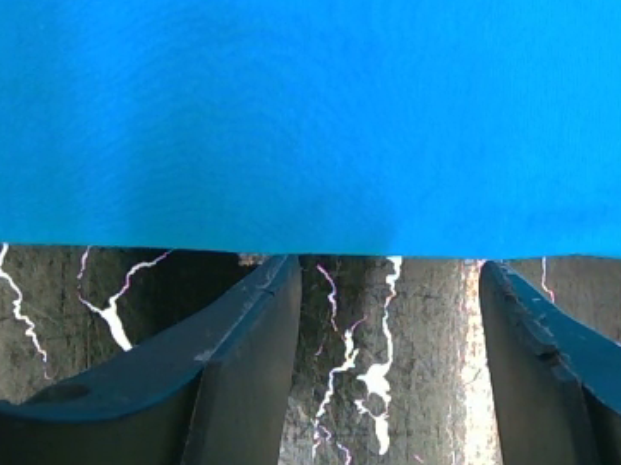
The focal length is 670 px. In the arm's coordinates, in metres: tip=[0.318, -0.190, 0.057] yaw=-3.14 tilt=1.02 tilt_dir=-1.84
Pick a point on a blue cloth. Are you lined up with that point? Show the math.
Blue cloth: at (277, 14)
Going straight down, the gripper lands at: (325, 277)
Error right in the picture: about -0.018 m
Error up in the picture: about 0.072 m
Picture right, in the arm's axes = (cos(yaw), sin(yaw)) = (cos(-3.14), sin(-3.14)) = (-1.000, -0.002)
Picture up, in the arm's axes = (-sin(yaw), cos(yaw)) = (0.002, -1.000)
Move = error right * picture right + error up * picture up = -0.018 * (-1.000, -0.002) + 0.072 * (0.002, -1.000) = (0.018, -0.072) m
Target = tip + move = (0.318, -0.190) + (0.018, -0.072) = (0.336, -0.262) m
Distance to move = sqrt(0.018^2 + (-0.072)^2) = 0.074 m
Lined up (within 0.02 m)? 0.074 >= 0.02, so no
